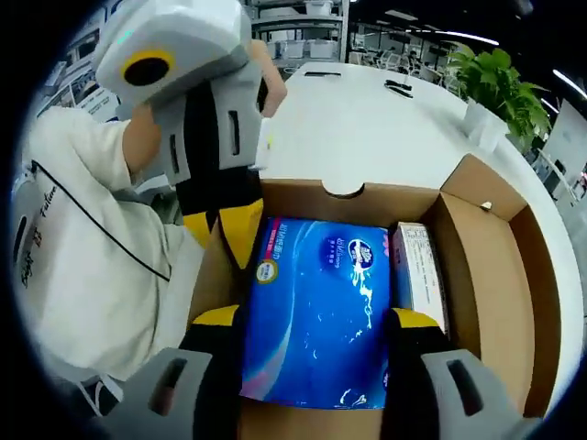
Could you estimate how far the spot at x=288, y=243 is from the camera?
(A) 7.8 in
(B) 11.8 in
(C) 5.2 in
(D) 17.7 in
(C)
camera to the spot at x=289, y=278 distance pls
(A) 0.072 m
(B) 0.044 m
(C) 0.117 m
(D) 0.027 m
(C)
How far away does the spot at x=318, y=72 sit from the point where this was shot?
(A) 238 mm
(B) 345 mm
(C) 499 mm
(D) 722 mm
(D)
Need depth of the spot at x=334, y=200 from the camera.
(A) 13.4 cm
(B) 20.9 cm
(A)
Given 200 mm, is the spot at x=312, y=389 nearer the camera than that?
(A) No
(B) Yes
(B)
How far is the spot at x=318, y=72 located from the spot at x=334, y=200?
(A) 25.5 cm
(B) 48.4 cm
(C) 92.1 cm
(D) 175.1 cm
(C)
